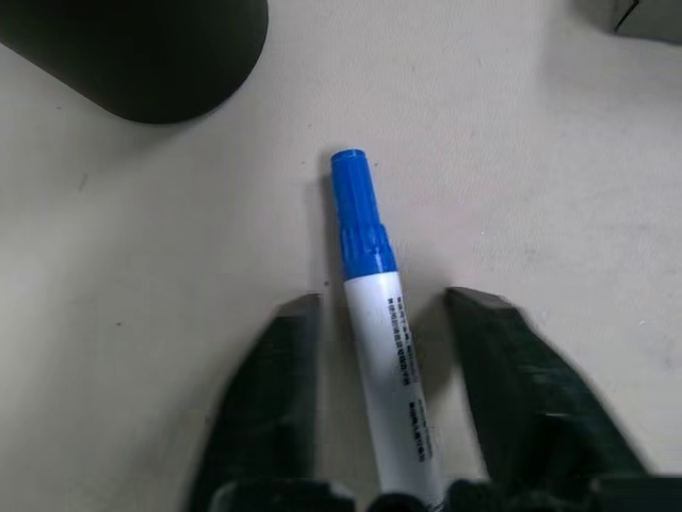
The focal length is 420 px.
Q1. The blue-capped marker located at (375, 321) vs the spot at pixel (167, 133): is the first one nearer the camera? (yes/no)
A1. Yes

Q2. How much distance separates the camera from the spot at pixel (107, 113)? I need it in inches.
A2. 4.9 inches

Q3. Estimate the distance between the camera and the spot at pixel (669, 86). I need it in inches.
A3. 4.6 inches

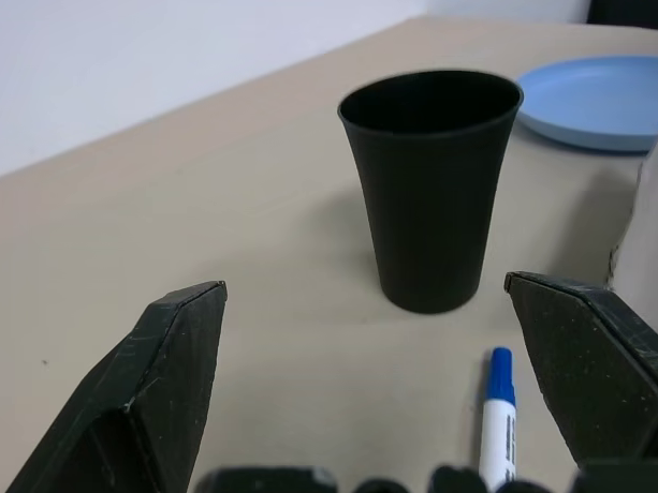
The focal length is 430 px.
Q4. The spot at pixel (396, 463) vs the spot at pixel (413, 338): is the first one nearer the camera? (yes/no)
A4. Yes

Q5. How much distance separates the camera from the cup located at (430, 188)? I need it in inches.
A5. 6.9 inches

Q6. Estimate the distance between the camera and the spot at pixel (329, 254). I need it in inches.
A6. 10.7 inches

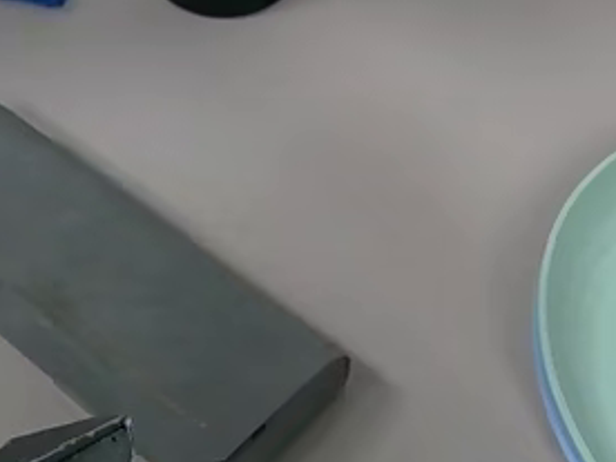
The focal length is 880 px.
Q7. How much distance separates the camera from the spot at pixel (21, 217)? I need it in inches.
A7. 3.7 inches

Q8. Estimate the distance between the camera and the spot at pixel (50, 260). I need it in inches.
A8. 3.5 inches

